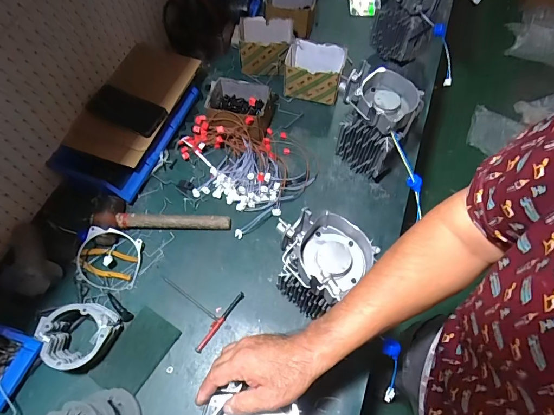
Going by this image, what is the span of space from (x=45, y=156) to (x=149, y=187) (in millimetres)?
209

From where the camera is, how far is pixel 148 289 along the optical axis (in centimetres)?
69.8

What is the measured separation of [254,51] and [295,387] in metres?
0.772

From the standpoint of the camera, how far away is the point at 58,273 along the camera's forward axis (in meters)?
0.674

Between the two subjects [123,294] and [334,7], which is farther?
[334,7]

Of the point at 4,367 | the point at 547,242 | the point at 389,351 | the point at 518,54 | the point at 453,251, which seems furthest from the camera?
the point at 518,54

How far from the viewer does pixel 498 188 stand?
307mm

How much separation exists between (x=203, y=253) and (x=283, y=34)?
0.618 metres

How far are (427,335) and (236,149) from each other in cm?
53.6

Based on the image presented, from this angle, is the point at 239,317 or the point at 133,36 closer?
the point at 239,317

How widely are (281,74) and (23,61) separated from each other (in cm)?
55.9

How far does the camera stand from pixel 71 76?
724 mm

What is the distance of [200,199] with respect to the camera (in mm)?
784

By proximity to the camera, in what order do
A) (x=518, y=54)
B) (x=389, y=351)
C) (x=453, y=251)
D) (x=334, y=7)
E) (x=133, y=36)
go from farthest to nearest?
(x=518, y=54)
(x=334, y=7)
(x=133, y=36)
(x=389, y=351)
(x=453, y=251)

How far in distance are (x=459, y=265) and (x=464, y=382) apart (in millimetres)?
112

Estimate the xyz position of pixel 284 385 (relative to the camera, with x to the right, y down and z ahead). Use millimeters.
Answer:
(9, 199, 398)

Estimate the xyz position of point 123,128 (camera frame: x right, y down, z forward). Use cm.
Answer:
(-32.4, -16.7, 75.0)

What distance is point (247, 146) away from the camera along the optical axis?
79.7cm

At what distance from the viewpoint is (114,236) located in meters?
0.711

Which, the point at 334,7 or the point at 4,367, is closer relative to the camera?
the point at 4,367

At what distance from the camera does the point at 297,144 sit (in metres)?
0.860

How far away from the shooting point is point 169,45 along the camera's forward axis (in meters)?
0.953

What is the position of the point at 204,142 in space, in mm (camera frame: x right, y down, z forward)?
(-170, -152, 828)
